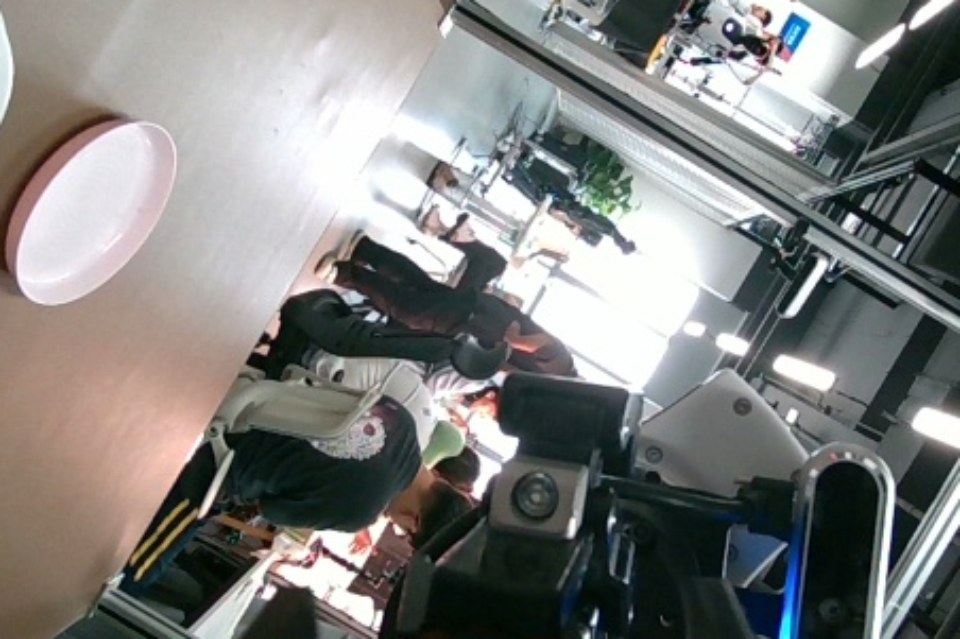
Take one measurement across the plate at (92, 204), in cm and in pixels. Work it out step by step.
Real size ~ 18.2 cm
Edge pixels: (19, 287), (160, 128)
Size in the image = sqrt((160 - 19)**2 + (287 - 128)**2) = 213 px
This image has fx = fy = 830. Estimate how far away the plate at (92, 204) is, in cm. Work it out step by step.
Distance = focal length * real size / size in the image = 830 * 18.2 / 213 = 70.9 cm
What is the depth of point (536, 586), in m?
0.187
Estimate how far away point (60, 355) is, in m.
0.842
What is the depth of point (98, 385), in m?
0.963
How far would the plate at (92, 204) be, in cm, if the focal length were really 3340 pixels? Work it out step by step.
Distance = focal length * real size / size in the image = 3340 * 18.2 / 213 = 285.4 cm
